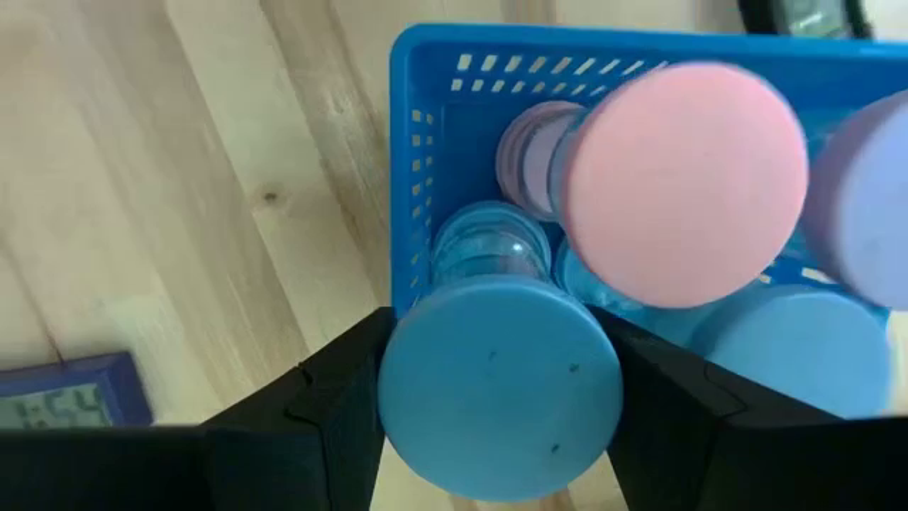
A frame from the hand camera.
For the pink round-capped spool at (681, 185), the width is 4.4 centimetres.
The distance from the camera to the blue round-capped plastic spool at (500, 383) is 8.0 centimetres.
